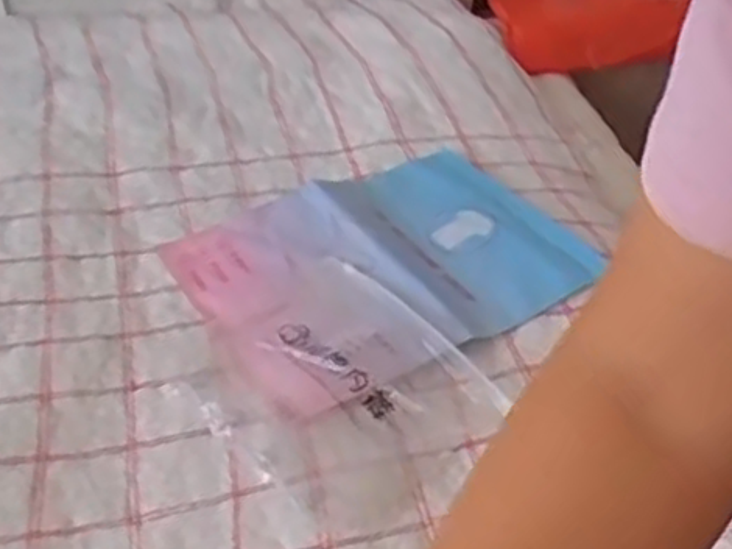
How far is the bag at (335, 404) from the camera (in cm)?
76.4
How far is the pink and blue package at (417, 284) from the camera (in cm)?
88.4
